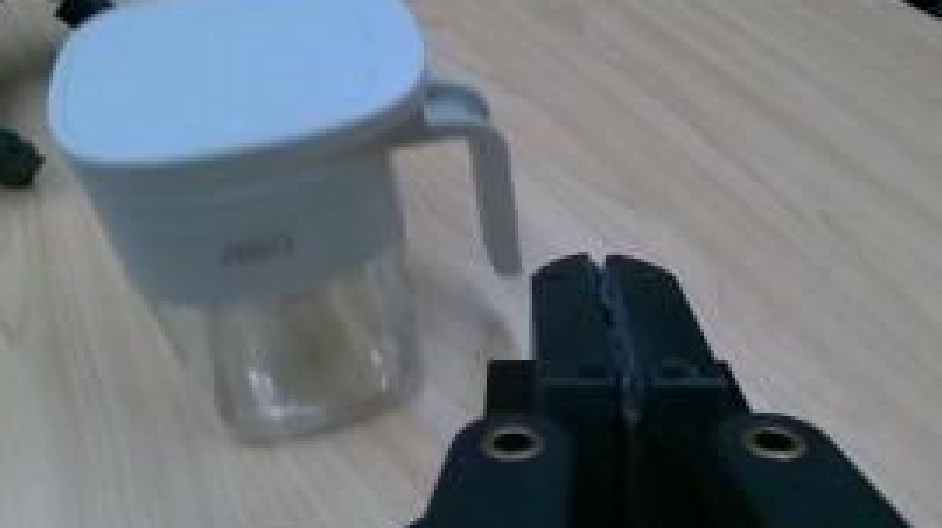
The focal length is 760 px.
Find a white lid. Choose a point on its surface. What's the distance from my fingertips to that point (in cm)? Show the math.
Where the fingertips would meet: pixel (594, 309), depth ≈ 11.2 cm
White lid: pixel (218, 82), depth ≈ 17.8 cm
Forward = object depth - fingertip depth = 17.8 - 11.2 = 6.6 cm
Right of the fingertips ≈ -8.3 cm
Down from the fingertips ≈ -4.9 cm
Total distance = √(forward² + right² + down²) = √(6.6² + (-8.3)² + (-4.9)²) = 11.7 cm
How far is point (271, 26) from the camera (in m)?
0.196
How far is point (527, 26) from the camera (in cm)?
41.9
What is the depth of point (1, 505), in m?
0.227
